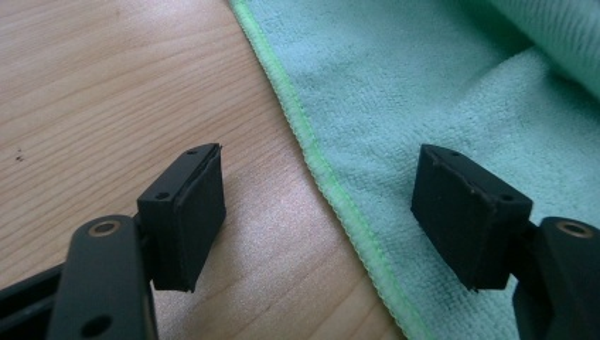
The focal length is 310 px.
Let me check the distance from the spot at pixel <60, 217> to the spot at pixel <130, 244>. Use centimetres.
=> Approximately 6.4cm.
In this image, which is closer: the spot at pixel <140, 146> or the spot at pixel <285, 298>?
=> The spot at pixel <285, 298>.
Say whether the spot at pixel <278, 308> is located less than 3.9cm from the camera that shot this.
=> No.
